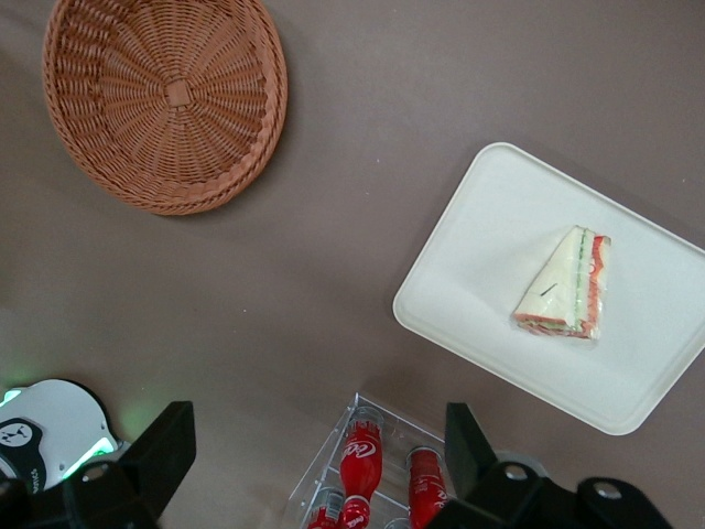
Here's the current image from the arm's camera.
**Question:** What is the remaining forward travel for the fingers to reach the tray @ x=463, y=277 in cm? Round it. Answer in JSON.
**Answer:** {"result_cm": 40}

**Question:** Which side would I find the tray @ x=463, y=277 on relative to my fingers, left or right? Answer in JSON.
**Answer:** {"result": "right"}

